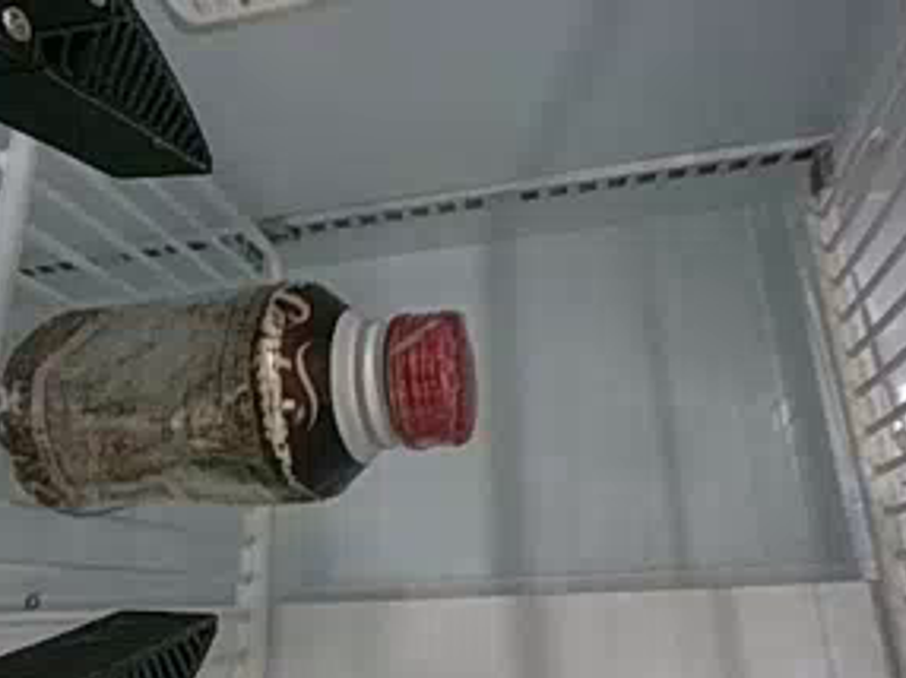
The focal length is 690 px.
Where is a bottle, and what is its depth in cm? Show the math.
Location: (223, 403)
Opposite edges: (228, 300), (243, 502)
Size in pixels = √((243 − 228)² + (502 − 300)²) = 203 px
Physical size ≈ 5.5 cm
Depth = focal length × physical size / size in pixels = 690 × 5.5 / 203 = 18.7 cm
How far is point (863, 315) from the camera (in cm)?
27.9
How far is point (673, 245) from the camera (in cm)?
34.3
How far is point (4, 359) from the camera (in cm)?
19.2
